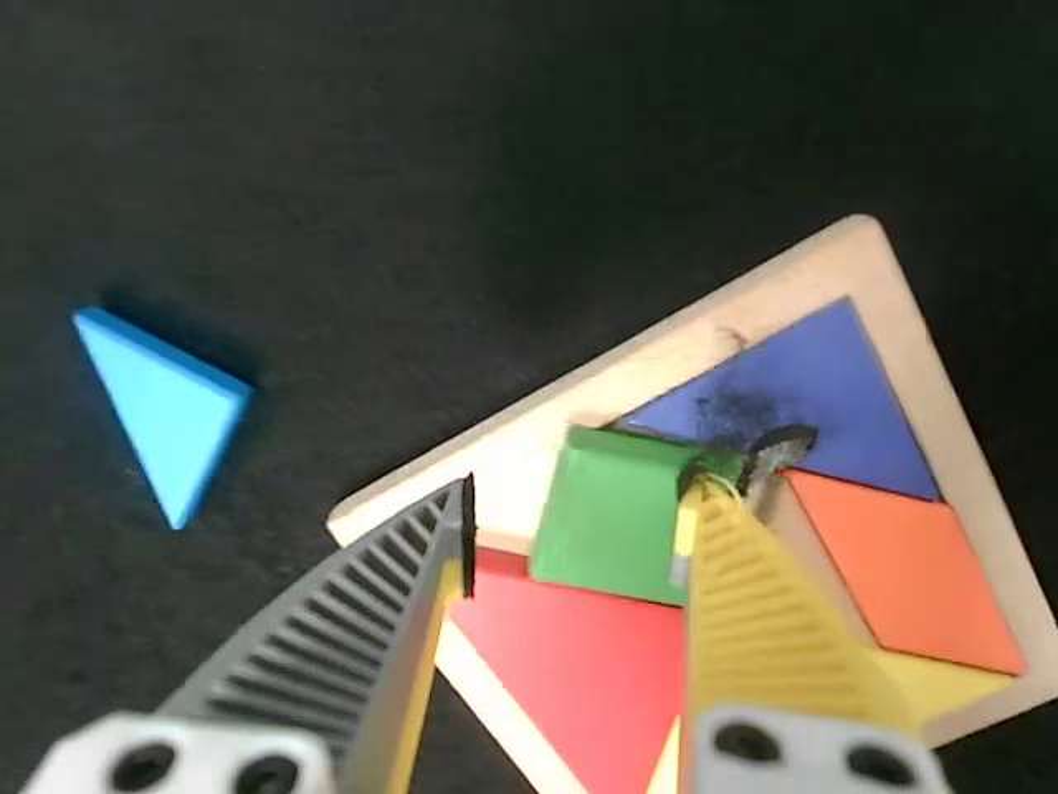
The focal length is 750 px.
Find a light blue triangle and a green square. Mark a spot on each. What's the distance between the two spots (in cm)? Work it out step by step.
Light blue triangle: pixel (162, 407), depth ≈ 14.1 cm
Green square: pixel (602, 518), depth ≈ 14.6 cm
Gap in the image plane ≈ 8.6 cm
Depth gap = 14.6 − 14.1 = 0.5 cm
Straight-line distance = √(gap in the image plane² + depth gap²) = √(8.6² + 0.5²) = 8.6 cm
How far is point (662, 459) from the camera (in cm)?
14.3
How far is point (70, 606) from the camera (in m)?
0.168
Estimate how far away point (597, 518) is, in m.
0.146
